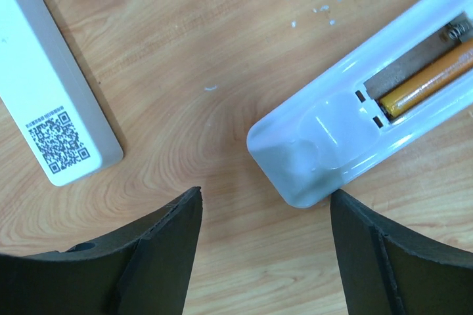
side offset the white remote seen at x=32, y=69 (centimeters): 11.4 left
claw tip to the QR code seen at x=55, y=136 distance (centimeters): 11.1
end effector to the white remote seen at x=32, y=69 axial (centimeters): 4.0
